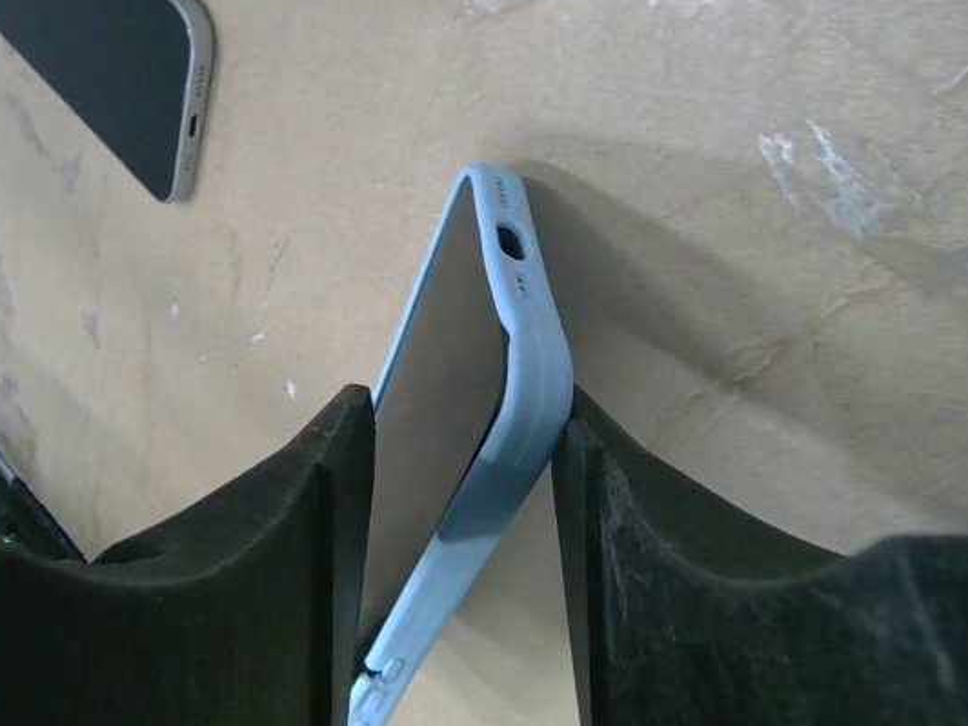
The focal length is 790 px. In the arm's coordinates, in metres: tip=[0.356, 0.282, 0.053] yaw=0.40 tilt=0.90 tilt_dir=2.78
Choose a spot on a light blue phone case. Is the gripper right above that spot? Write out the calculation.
Light blue phone case: pixel (539, 370)
Where the gripper would land: (462, 399)
Offset right in the picture ≈ 0.021 m
Offset up in the picture ≈ 0.013 m
Picture right, in the arm's axes = (cos(yaw), sin(yaw)) = (cos(0.40), sin(0.40)) = (0.921, 0.389)
Picture up, in the arm's axes = (-sin(yaw), cos(yaw)) = (-0.389, 0.921)
Move = offset right × picture right + offset up × picture up = 0.021 × (0.921, 0.389) + 0.013 × (-0.389, 0.921) = (0.014, 0.020) m
Target = tip + move = (0.356, 0.282) + (0.014, 0.020) = (0.370, 0.302) m
Distance to move = √(0.014² + 0.020²) = 0.024 m
Lined up (within 0.02 m)? 0.024 ≥ 0.02, so no
